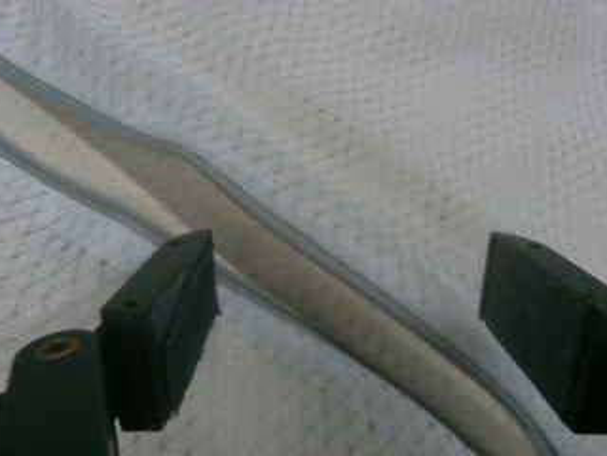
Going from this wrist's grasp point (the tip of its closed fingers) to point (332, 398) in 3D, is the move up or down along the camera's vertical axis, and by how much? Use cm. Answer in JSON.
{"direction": "down", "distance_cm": 4.1}

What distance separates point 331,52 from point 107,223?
0.11 metres

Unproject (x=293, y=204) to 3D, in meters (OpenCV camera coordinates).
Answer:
(-0.003, -0.008, 0.139)

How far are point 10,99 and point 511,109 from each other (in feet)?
0.65

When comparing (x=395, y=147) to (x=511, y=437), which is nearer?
(x=511, y=437)

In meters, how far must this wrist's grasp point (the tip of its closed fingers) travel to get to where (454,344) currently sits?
0.04

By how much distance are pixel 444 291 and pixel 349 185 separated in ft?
0.17

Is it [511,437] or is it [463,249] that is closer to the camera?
[511,437]

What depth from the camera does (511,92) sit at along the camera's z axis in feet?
0.61

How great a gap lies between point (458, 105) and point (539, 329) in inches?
4.89

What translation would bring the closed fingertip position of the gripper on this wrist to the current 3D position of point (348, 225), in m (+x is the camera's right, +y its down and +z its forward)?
(0.004, -0.007, 0.028)

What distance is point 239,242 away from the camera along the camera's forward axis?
0.441 ft

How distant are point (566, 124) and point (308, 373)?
16.5 centimetres

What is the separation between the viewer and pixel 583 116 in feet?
0.61

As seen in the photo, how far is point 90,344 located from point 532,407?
0.11 metres

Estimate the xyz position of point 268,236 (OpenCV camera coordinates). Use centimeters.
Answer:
(-1.1, 0.3, 13.4)

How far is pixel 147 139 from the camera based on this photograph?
0.14 metres

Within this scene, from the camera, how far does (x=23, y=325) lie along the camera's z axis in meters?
0.10

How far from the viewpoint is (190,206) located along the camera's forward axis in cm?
13.8

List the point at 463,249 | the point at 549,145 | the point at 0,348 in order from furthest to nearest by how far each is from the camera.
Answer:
the point at 549,145 > the point at 463,249 > the point at 0,348

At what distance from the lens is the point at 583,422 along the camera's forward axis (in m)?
0.07

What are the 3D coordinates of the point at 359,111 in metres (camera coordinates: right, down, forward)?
(0.022, -0.046, 0.164)

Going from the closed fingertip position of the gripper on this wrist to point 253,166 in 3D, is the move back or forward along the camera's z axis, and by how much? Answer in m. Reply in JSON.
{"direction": "forward", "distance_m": 0.030}

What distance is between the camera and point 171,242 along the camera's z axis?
0.09 metres

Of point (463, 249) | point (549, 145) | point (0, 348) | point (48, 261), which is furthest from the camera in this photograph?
point (549, 145)

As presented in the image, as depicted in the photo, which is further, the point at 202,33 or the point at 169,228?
the point at 202,33

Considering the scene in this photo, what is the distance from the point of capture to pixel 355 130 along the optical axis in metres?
0.16
